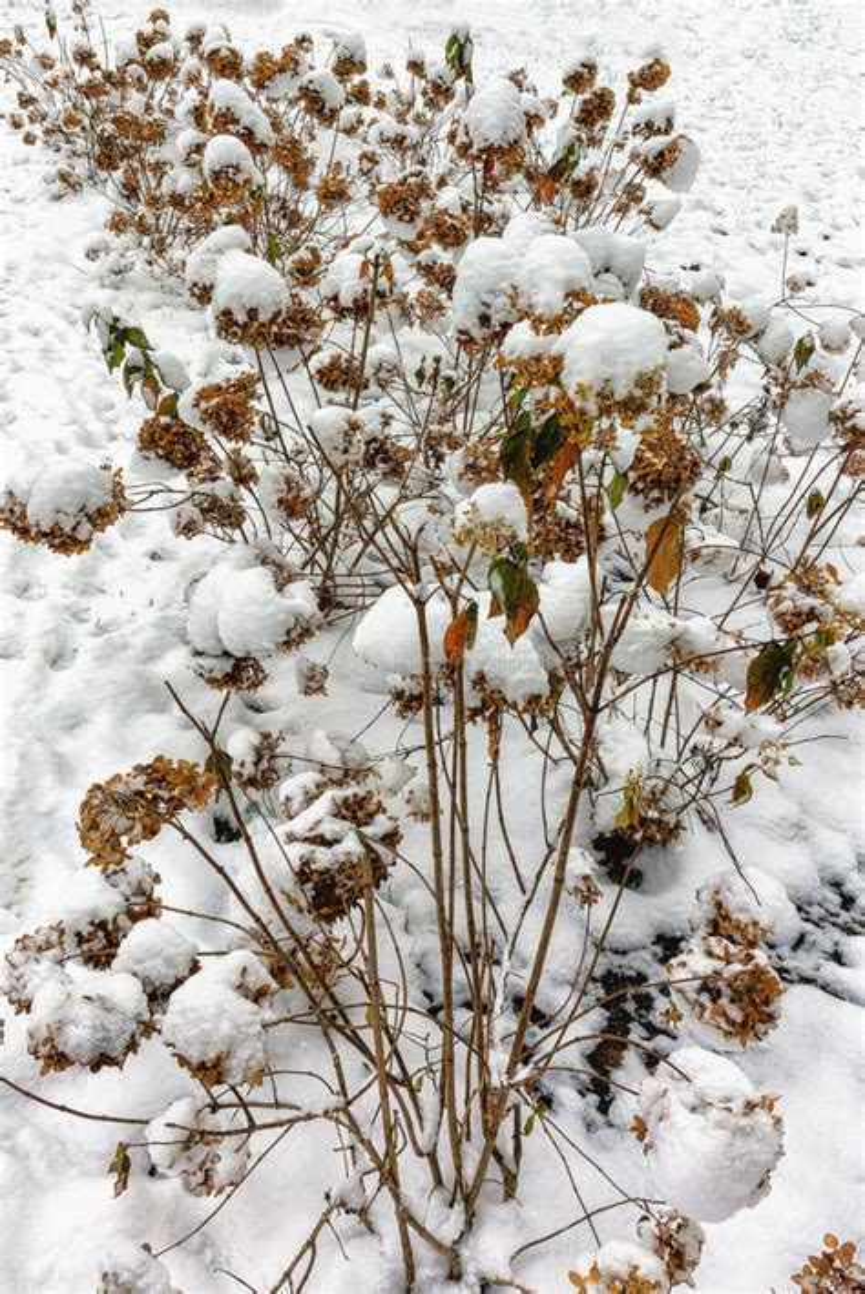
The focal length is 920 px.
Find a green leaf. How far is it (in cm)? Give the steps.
Location: (511, 597)
Endpoints: (502, 557), (521, 636)
Size in the image = sqrt((521 - 502)^2 + (636 - 557)^2) = 81 px
Physical size: about 7.6 cm
Distance from the camera = focal length * physical size / size in the image = 920 * 7.6 / 81 = 86.3 cm
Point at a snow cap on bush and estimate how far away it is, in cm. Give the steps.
Location: (708, 1136)
Endpoints: (679, 1052), (734, 1212)
Size in the image = sqrt((734 - 679)^2 + (1212 - 1052)^2) = 169 px
Physical size: about 16.5 cm
Distance from the camera = focal length * physical size / size in the image = 920 * 16.5 / 169 = 89.8 cm
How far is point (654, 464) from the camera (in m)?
1.148
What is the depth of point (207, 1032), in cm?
107.7
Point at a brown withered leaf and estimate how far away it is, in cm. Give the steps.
Location: (665, 552)
Endpoints: (659, 592), (670, 513)
Size in the image = sqrt((670 - 659)^2 + (592 - 513)^2) = 80 px
Physical size: about 8.2 cm
Distance from the camera = focal length * physical size / size in the image = 920 * 8.2 / 80 = 94.3 cm
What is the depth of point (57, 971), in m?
1.225
